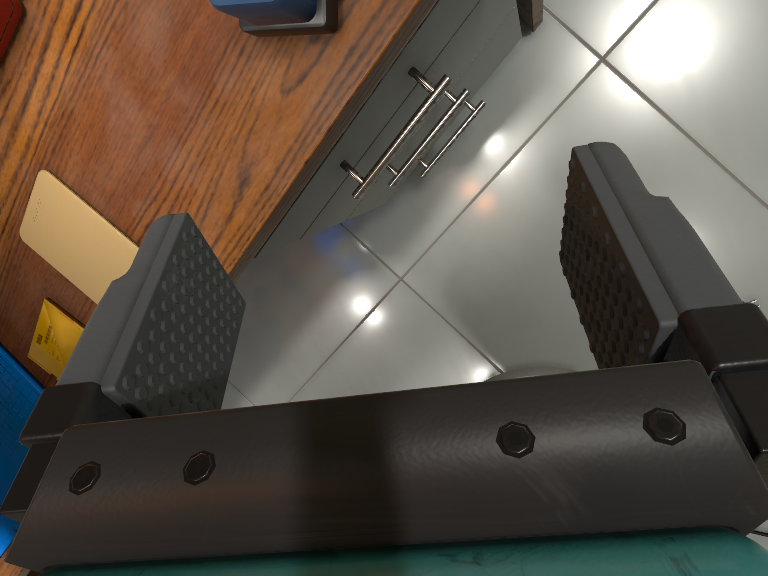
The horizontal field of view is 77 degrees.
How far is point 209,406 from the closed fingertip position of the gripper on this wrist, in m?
0.06

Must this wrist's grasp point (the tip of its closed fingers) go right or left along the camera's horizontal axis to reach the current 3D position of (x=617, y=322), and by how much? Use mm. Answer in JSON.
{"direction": "right", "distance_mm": 45}

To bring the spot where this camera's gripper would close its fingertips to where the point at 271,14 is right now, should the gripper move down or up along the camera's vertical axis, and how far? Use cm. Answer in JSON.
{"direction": "up", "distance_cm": 13.9}

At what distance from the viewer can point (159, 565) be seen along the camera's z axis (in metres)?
0.06

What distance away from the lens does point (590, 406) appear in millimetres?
62

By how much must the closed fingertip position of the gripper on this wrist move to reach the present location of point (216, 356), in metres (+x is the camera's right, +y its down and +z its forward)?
(-0.045, 0.032, -0.003)

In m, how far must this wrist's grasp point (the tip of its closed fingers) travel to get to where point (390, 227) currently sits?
0.99

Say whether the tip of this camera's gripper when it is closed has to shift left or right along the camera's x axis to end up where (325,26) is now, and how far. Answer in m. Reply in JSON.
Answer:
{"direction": "left", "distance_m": 0.035}

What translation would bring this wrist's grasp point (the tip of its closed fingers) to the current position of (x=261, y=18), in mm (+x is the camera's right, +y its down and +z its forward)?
(-71, -142, 147)

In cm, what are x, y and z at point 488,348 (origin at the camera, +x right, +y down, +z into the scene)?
(24.6, 14.3, 112.9)

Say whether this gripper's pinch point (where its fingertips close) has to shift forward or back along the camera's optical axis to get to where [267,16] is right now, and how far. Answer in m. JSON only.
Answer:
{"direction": "forward", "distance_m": 0.142}

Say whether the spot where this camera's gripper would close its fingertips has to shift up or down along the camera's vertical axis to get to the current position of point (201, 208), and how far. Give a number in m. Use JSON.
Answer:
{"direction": "up", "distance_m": 0.047}

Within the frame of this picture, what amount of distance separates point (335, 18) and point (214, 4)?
0.237ft

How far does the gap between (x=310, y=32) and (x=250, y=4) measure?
5.2 cm

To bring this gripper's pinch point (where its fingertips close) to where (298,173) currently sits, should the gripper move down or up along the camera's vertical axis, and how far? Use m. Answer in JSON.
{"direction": "up", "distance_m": 0.067}

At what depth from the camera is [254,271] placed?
1263mm

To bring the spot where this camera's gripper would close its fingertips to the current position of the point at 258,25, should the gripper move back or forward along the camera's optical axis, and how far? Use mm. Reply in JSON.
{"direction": "forward", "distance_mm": 165}

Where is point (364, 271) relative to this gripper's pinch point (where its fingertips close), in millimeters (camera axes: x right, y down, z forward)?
(-47, -26, 1037)

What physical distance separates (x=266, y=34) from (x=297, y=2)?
0.05m

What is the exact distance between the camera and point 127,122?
0.37 metres
